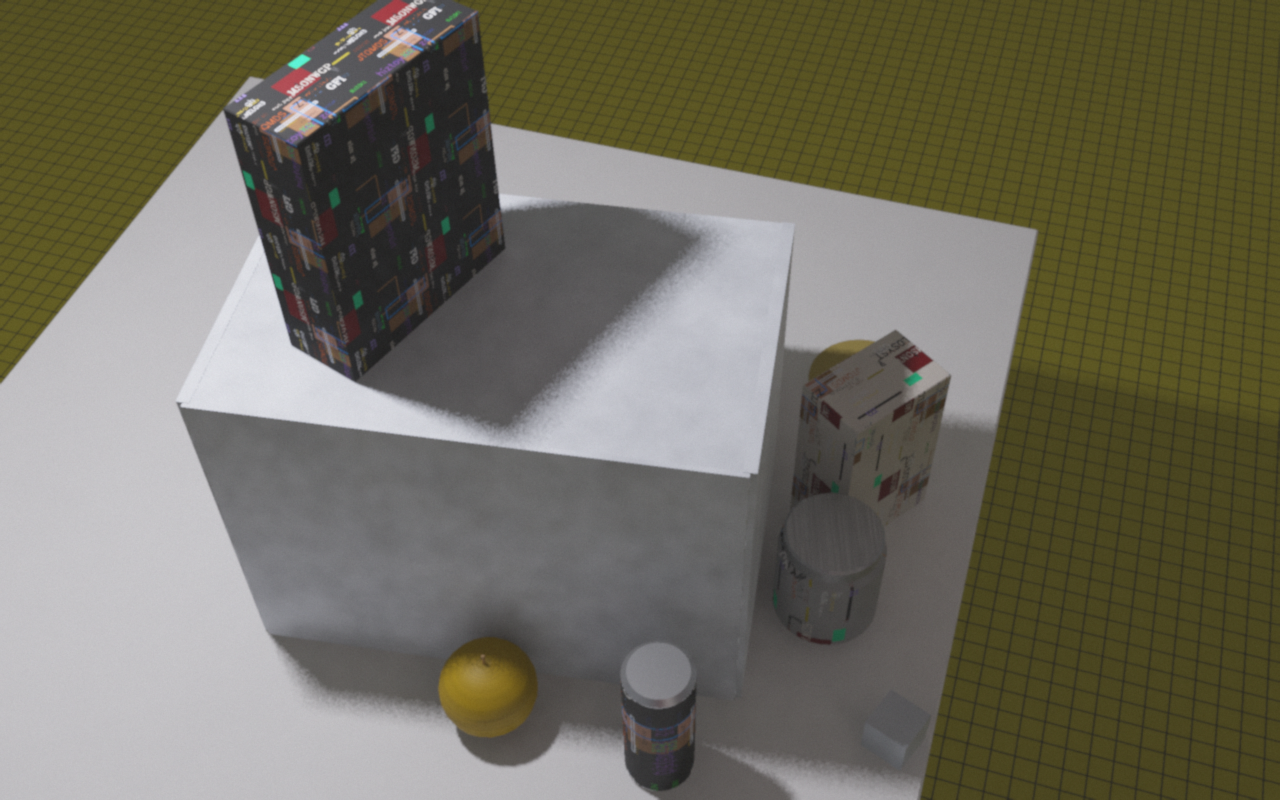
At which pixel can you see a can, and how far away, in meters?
(659, 714), 0.995 meters

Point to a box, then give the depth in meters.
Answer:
[872, 427], 1.109 meters

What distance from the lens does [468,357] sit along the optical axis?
99.4 centimetres

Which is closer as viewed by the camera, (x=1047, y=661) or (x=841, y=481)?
(x=841, y=481)

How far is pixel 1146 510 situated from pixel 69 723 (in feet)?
4.787

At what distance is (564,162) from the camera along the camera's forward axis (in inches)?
61.74

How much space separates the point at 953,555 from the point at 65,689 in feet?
2.401

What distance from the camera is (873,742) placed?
1.095 meters

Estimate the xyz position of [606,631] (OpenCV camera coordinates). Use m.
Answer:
(-0.025, 0.174, 1.091)

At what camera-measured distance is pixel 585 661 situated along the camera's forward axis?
1.130 meters

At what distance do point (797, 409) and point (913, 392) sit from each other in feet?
0.713

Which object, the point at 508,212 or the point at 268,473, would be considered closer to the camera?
the point at 268,473

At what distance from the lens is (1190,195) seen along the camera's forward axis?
8.045 feet

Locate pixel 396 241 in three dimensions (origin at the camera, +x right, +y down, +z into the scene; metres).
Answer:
(-0.159, -0.104, 0.947)

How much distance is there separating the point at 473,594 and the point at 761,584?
0.845 ft

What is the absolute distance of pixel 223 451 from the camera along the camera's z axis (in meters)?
0.999

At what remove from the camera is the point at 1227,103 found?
261.3cm

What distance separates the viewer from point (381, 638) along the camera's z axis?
1.158 m
